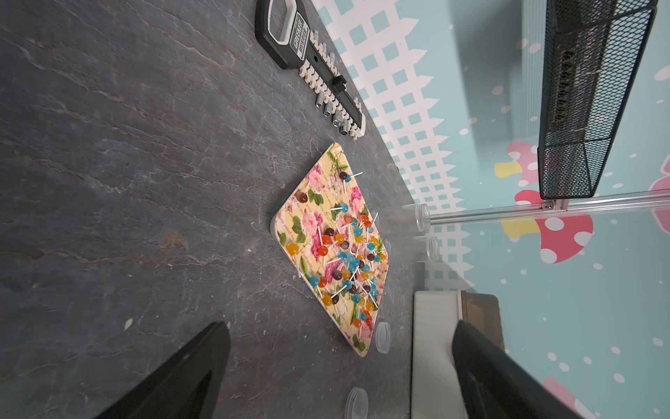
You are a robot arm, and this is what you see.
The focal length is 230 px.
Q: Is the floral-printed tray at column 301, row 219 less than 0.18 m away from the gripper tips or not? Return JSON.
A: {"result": false}
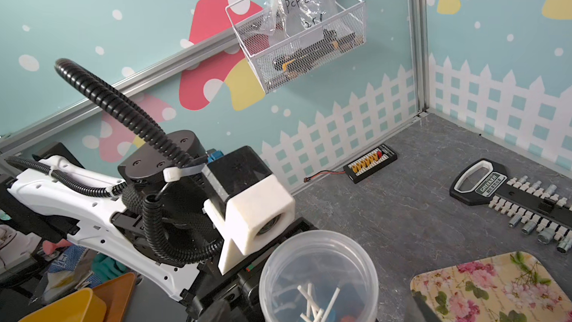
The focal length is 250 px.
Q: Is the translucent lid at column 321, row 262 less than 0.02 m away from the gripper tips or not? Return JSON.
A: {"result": false}
